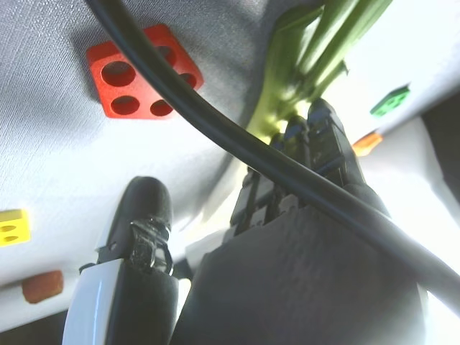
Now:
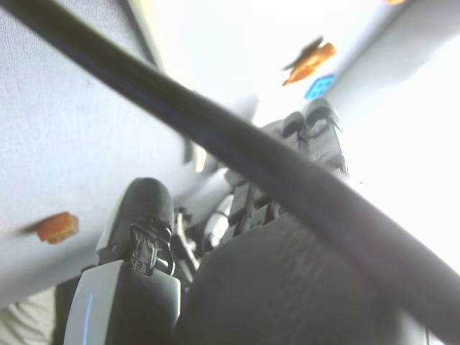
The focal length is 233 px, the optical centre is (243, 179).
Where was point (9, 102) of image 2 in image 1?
[118, 190]
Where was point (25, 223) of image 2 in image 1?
[15, 279]
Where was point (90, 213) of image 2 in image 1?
[73, 272]
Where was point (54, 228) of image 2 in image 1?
[44, 287]
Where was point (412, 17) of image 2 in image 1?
[364, 160]
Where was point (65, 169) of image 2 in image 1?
[99, 235]
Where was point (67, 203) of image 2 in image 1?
[68, 262]
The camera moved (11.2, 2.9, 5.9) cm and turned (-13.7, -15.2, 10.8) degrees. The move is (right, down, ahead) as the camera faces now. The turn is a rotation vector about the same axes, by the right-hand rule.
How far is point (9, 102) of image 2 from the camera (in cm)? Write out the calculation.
Same point in image 1: (118, 190)
Lens distortion: too large to triangulate
Estimated depth ≈ 15.9 cm
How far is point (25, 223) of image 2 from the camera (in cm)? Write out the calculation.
Same point in image 1: (15, 279)
Lens distortion: too large to triangulate
Estimated depth ≈ 29.4 cm
